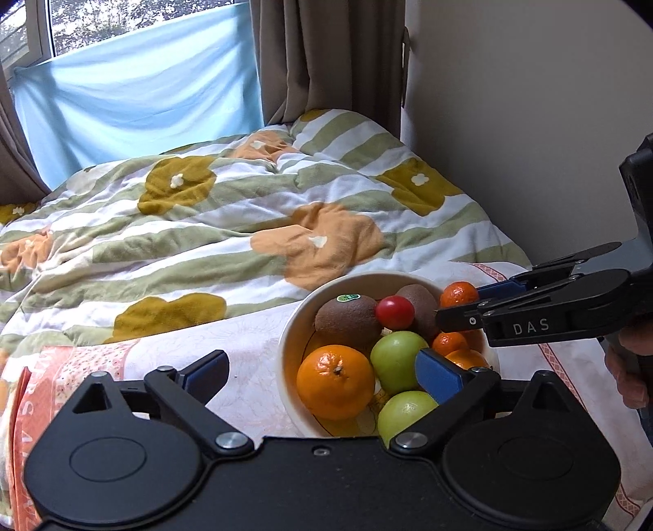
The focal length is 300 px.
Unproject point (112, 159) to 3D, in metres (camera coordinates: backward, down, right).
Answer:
(-1.082, -0.574, -0.975)

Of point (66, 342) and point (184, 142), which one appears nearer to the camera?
point (66, 342)

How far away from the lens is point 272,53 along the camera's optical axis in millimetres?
864

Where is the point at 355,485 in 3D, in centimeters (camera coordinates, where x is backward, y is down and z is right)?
(-5.0, 3.9, 0.7)

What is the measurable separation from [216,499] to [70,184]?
1.362 m

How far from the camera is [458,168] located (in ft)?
3.274

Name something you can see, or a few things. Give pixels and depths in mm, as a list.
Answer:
- wall [531,123]: 624 mm

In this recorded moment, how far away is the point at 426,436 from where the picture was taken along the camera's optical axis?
6.2cm

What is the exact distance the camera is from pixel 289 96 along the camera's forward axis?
964 millimetres

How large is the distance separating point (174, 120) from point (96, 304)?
0.952 metres

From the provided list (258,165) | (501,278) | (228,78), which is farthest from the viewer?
(228,78)

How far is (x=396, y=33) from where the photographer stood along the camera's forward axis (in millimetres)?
905

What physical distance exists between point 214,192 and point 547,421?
792 millimetres

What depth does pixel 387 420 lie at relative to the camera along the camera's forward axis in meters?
0.205

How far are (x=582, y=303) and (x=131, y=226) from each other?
0.891 meters

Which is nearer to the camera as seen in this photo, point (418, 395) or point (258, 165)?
point (418, 395)

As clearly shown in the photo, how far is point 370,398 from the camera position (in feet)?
0.747

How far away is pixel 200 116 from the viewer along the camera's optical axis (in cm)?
113.6
